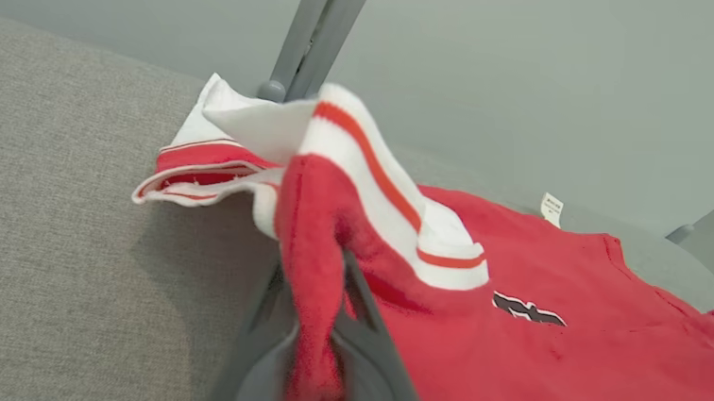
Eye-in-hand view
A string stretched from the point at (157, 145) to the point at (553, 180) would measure 824 mm.
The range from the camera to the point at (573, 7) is 684 mm.
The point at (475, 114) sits 780 mm from the camera.
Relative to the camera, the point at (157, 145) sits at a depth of 269 mm.
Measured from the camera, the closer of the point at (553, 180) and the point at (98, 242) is the point at (98, 242).
